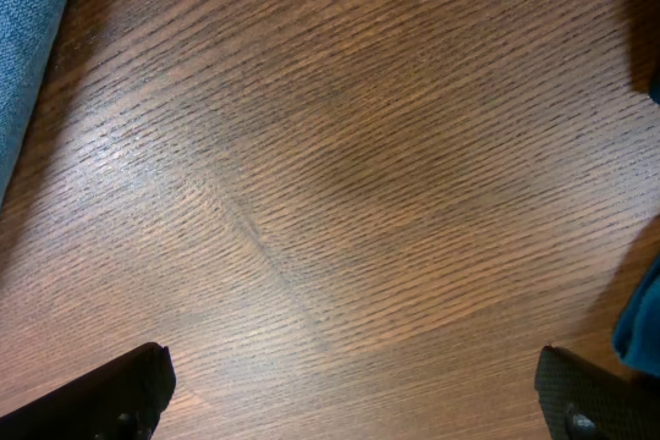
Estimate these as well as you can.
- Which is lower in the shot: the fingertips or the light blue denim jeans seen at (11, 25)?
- the fingertips
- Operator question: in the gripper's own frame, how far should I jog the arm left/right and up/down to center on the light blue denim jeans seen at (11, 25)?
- 0.084 metres to the left; 0.074 metres up
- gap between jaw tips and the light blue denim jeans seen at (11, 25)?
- about 0.118 metres
